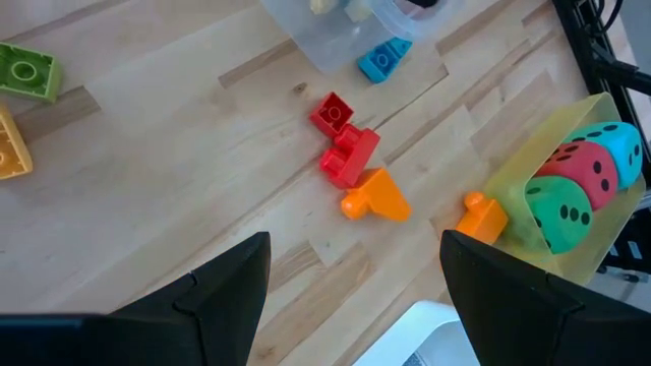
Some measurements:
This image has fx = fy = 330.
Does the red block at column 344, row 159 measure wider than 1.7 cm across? yes
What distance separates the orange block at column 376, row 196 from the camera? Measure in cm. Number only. 34.2
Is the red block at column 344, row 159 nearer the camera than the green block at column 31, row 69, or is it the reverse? green block
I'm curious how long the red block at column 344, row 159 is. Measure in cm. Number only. 6.0
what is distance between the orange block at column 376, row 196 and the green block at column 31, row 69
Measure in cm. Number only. 30.1
